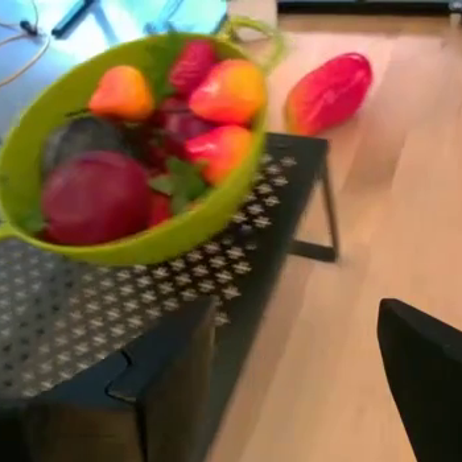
The approach-axis offset between the TCP and the small red strawberry-like fruit near (x=194, y=64) is 160mm.
The along-axis distance from the fingertips to the lime-green bowl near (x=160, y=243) works out to 80mm.
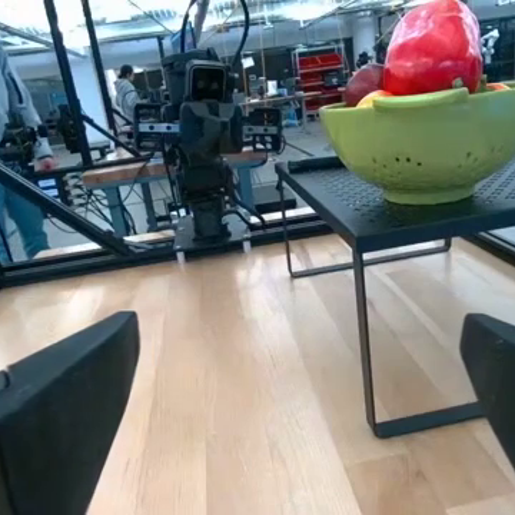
The approach-axis offset between the TCP and the lime-green strainer bowl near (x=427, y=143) is 183mm.
The along-axis distance from the fingertips to the red fruit near (x=432, y=50) works out to 198mm.
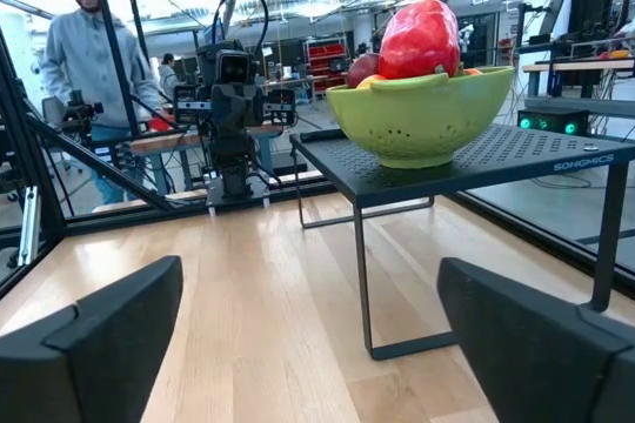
The approach-axis offset between the TCP and the big red fruit near (x=419, y=53) is 193mm.
The along-axis distance from the fingertips to the lime-green strainer bowl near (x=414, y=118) works out to 184mm.
